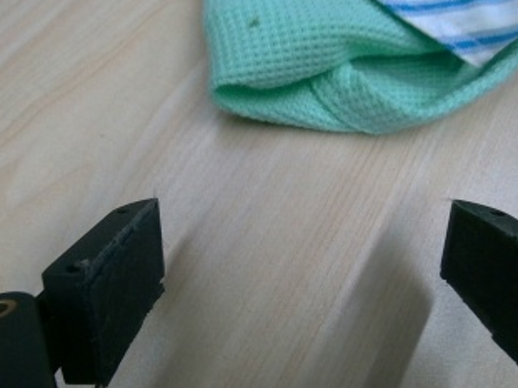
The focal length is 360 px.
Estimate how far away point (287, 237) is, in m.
0.114
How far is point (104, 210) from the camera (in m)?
0.114
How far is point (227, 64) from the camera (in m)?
0.114
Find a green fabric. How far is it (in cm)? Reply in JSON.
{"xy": [323, 67], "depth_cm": 11.7}
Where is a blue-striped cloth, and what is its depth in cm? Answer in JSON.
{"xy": [473, 24], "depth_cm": 11.7}
